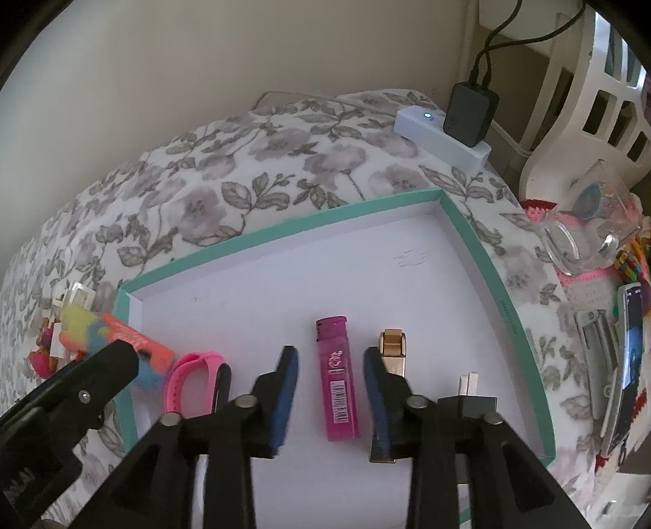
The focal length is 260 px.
Compared with the spot at pixel column 268, row 389, is the spot at pixel column 176, row 360 closer to the camera? True or false?
False
Find the depth of the spot at pixel column 195, row 305. Round it. Reply in plain English.
That's 19cm.
Looking at this photo, is the spot at pixel column 302, row 445 or the spot at pixel column 503, row 106 farther from where the picture was taken? Reply in plain English.
The spot at pixel column 503, row 106 is farther.
How far does the spot at pixel column 327, row 324 lie from the point of view of this shot? Round it. Reply in plain English.
I'd estimate 16cm.
I'm wondering how far the spot at pixel column 503, row 106 is from the spot at pixel column 327, row 324. Round it. Reply in plain English.
Just about 42cm.
How far is the spot at pixel column 304, row 437 from me, looking through this camera? Round it. Reply in plain English.
It's roughly 14cm from the lens.
